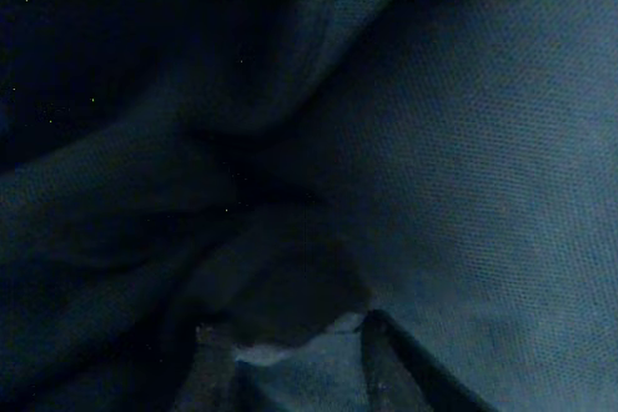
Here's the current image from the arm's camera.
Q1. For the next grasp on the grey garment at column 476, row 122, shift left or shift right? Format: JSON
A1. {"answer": "right"}

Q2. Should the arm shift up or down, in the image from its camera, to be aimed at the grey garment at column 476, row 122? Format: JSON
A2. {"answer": "up"}

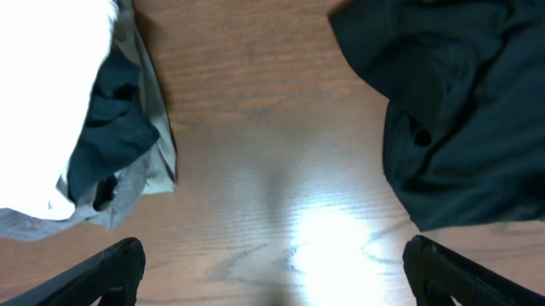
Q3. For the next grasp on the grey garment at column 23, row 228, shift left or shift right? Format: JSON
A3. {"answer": "left"}

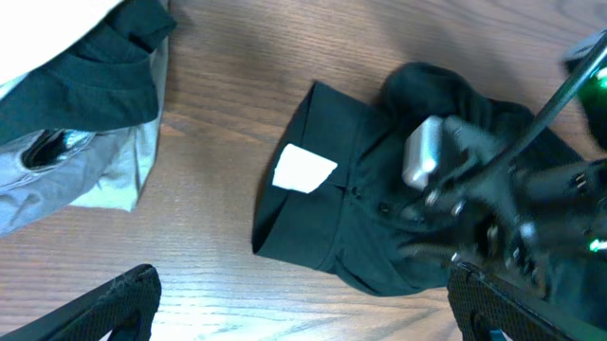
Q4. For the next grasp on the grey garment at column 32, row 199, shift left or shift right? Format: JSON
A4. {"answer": "left"}

